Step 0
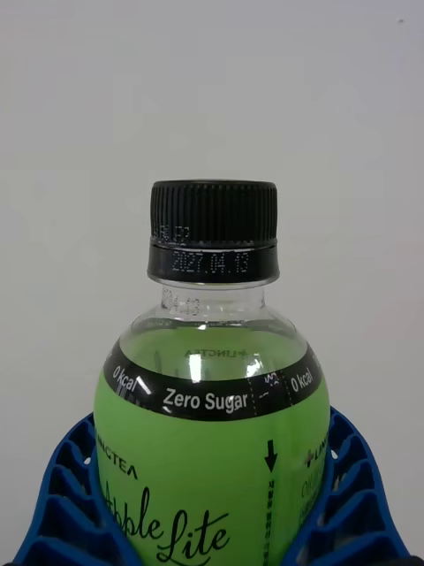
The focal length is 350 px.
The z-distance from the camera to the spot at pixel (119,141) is 26 cm.
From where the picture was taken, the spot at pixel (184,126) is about 26 cm away.
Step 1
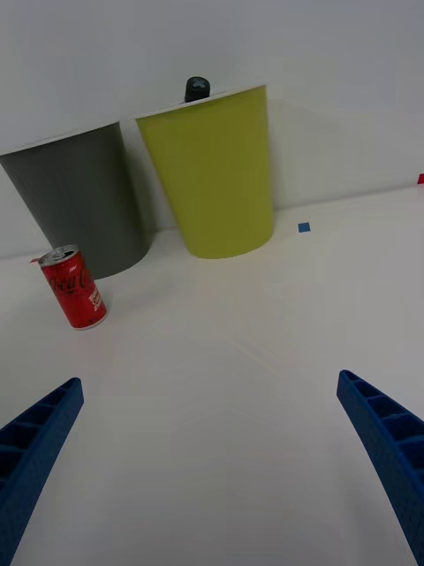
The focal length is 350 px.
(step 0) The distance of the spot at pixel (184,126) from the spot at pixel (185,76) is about 4 cm.
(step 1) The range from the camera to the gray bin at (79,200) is 53 cm.
